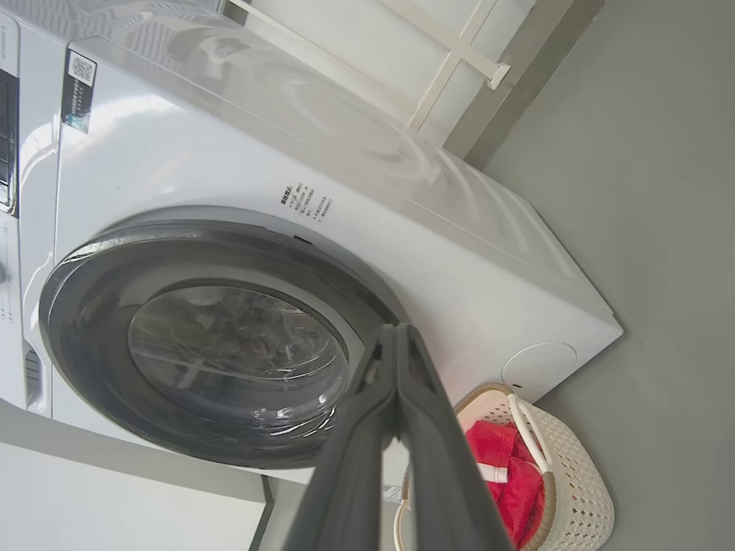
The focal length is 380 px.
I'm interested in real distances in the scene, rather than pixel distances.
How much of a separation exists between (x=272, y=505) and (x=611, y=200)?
1.507 m

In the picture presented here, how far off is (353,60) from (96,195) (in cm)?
85.8

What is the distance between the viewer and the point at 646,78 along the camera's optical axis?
63.5 centimetres

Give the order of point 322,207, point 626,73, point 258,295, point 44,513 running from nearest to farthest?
point 322,207, point 258,295, point 626,73, point 44,513

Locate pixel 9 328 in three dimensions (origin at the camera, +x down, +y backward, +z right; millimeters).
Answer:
(75, -528, -502)

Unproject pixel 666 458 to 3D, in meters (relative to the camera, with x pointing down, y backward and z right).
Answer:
(0.198, -0.379, 0.324)

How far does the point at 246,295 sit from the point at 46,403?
1.383 ft

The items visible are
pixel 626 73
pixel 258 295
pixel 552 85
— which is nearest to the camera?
pixel 258 295

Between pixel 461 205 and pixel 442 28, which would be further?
pixel 442 28

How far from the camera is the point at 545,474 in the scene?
0.369m

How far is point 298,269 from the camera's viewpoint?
37.7cm

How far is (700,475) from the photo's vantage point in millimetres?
344

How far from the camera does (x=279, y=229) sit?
14.74 inches

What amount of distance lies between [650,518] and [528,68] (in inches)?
38.43

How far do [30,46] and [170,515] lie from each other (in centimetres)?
149.6

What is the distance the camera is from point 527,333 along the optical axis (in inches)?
18.50

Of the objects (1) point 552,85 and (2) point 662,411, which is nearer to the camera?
(2) point 662,411

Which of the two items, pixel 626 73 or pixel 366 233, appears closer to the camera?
pixel 366 233

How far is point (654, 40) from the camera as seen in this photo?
2.150 ft

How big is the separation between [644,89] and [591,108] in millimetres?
124

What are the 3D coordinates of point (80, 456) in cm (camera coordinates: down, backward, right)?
(59.4, -123.1, -93.8)

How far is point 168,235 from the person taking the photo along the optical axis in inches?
14.32

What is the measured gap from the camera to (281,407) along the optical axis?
1.915 feet
